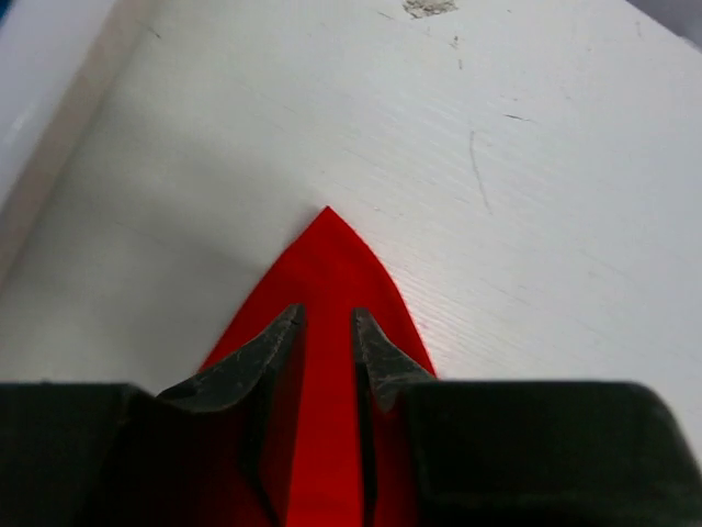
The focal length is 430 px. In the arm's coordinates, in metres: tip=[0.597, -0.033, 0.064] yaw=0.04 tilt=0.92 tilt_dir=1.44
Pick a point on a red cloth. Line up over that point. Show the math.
Red cloth: pixel (330, 273)
Going straight down, the gripper lands at: (310, 307)
Offset right in the picture: about 0.009 m
Offset up in the picture: about 0.015 m
Picture right, in the arm's axes = (cos(yaw), sin(yaw)) = (cos(0.04), sin(0.04)) = (0.999, 0.040)
Picture up, in the arm's axes = (-sin(yaw), cos(yaw)) = (-0.040, 0.999)
Move = offset right * picture right + offset up * picture up = 0.009 * (0.999, 0.040) + 0.015 * (-0.040, 0.999) = (0.008, 0.015) m
Goal = tip + move = (0.597, -0.033) + (0.008, 0.015) = (0.605, -0.018) m
Distance to move = sqrt(0.008^2 + 0.015^2) = 0.017 m
Lined up already (within 0.02 m)? 0.017 < 0.02, so yes
